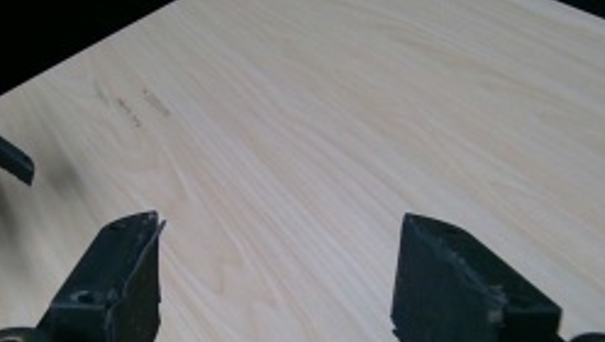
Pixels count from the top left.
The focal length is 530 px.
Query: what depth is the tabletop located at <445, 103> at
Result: about 16.3 inches
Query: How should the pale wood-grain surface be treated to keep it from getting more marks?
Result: Avoid scraping it; wipe gently.
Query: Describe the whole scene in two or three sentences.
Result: Two dark gripper fingers reach in from the bottom of the view over a light surface with a wood-grain pattern. There is nothing between the fingers, and the surface has a few small dark marks toward the upper left. Part of another dark object pokes in at the left edge, and the upper corners are black.
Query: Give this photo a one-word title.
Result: Emptiness
